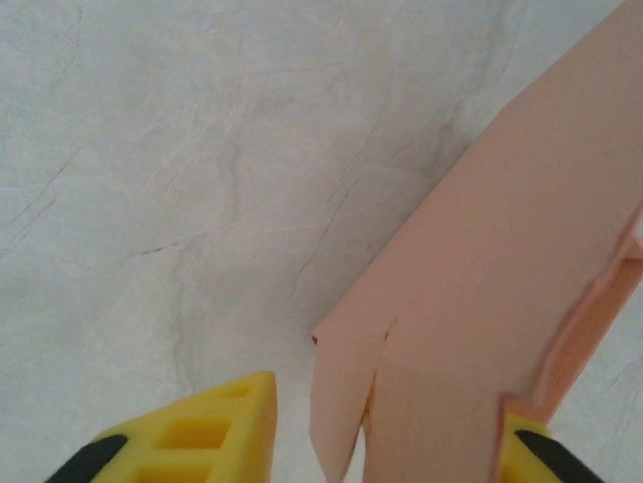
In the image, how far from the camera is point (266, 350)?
20.0 cm

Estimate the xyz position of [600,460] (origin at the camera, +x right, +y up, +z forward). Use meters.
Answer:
(0.168, -0.128, 0.231)

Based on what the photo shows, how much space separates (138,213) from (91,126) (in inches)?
1.96

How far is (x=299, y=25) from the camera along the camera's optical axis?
22.4cm

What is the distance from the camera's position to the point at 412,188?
0.227m

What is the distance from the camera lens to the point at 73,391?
18.1 cm

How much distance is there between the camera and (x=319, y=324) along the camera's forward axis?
204 mm

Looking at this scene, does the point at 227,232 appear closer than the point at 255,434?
No

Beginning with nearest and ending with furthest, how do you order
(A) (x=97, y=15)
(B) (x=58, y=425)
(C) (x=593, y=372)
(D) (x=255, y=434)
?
(D) (x=255, y=434) < (B) (x=58, y=425) < (A) (x=97, y=15) < (C) (x=593, y=372)

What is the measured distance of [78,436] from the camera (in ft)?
0.589

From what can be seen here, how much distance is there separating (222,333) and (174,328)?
2.3 centimetres

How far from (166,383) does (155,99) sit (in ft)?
0.471

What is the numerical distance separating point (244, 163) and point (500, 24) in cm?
19.1

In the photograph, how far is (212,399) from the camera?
0.245 ft

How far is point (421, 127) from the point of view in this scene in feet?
0.762

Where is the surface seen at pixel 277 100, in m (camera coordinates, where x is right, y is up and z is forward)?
(-0.021, 0.078, 0.217)

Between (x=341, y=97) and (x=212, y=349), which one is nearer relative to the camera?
(x=212, y=349)

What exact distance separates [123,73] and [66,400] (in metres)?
0.162

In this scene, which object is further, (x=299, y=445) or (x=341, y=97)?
(x=341, y=97)

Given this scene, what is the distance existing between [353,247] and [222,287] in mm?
72

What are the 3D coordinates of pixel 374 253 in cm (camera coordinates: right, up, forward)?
(3.2, -0.6, 21.7)

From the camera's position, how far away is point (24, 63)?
0.193 metres

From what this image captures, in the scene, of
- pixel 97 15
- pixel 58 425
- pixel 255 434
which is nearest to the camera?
pixel 255 434
